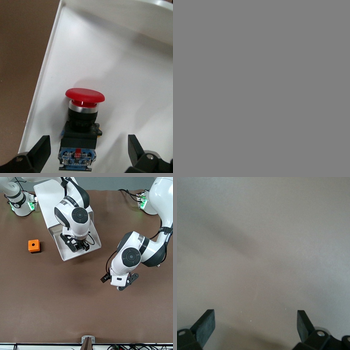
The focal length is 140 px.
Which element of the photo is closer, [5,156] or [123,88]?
[123,88]

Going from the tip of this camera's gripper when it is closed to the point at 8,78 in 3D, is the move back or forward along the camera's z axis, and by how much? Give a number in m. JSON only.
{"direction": "forward", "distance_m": 0.134}

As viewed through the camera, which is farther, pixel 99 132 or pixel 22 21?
pixel 22 21

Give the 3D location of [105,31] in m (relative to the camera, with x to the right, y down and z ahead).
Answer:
(0.020, -0.061, 0.151)

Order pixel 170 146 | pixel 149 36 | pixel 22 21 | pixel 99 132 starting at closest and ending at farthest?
pixel 99 132 → pixel 149 36 → pixel 170 146 → pixel 22 21

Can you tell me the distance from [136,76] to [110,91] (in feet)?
0.116

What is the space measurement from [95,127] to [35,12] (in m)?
0.258

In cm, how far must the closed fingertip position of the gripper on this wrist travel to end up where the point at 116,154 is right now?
4.5

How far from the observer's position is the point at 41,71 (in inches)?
5.72

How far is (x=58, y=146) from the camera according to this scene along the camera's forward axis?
0.538 feet

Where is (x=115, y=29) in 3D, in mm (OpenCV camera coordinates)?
(32, -63, 152)

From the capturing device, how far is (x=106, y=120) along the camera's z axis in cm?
16.6

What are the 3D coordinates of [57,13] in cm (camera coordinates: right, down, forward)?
(-2.8, -7.1, 13.8)

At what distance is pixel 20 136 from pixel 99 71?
0.851 ft

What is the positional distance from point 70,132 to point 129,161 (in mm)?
103

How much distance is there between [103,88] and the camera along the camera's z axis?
0.160 m

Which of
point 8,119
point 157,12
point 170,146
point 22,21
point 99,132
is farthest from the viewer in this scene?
point 8,119

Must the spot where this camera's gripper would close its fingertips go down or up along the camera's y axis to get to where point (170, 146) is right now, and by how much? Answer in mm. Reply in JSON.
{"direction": "down", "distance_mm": 21}

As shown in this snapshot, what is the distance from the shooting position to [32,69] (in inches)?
11.76

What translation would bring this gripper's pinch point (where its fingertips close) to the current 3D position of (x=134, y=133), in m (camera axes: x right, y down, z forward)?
(0.059, 0.000, 0.008)

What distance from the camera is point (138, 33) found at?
155 mm

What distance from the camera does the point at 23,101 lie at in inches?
12.09

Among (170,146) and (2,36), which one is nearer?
(170,146)

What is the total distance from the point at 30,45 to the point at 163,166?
11.58 inches

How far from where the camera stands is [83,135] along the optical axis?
13.0cm

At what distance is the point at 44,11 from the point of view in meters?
0.283

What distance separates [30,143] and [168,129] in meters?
0.170
